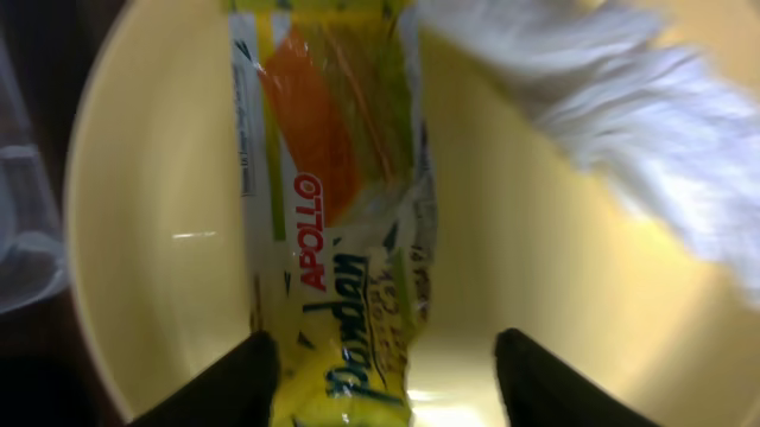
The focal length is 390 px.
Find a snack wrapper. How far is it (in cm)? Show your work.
Position in the image: (339, 185)
Opposite edges: (245, 219), (434, 202)
Apparent span = √((434 - 245)² + (219 - 202)²) = 190 px
Actual span ≈ 5.0 cm
Depth = focal length × actual span / apparent span = 390 × 5.0 / 190 = 10.3 cm
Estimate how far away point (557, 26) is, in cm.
8.5
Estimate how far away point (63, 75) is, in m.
0.112
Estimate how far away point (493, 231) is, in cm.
11.0
